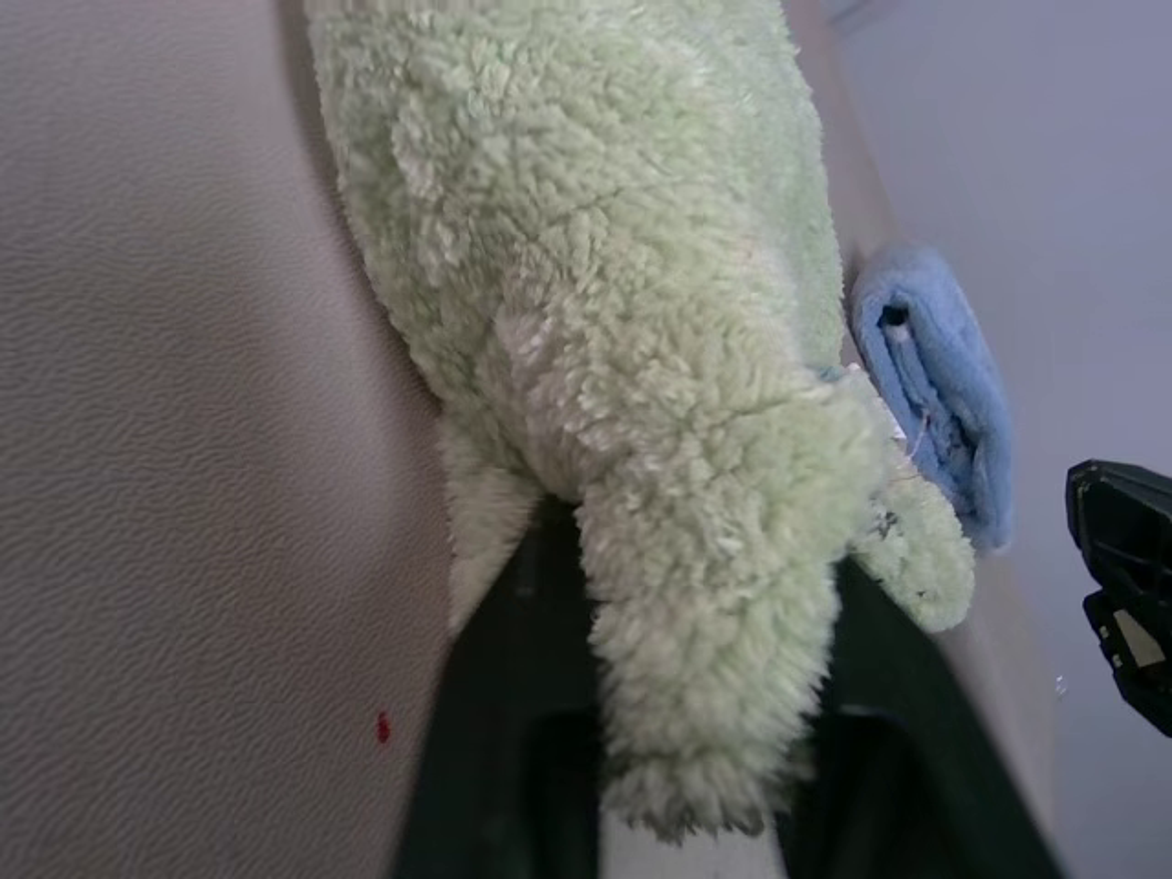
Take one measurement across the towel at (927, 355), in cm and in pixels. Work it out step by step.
True span ≈ 17.4 cm
Edges: (879, 253), (1010, 532)
Span in the image = √((1010 − 879)² + (532 − 253)²) = 308 px
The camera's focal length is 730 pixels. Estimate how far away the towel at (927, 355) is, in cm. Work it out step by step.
Depth = focal length × true span ÷ span in the image = 730 × 17.4 ÷ 308 = 41.2 cm
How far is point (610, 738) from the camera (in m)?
0.058
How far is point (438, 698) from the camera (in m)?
0.060
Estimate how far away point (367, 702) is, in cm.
9.2
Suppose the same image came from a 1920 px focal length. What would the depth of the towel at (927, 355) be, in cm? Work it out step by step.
Depth = focal length × true span ÷ span in the image = 1920 × 17.4 ÷ 308 = 108.5 cm
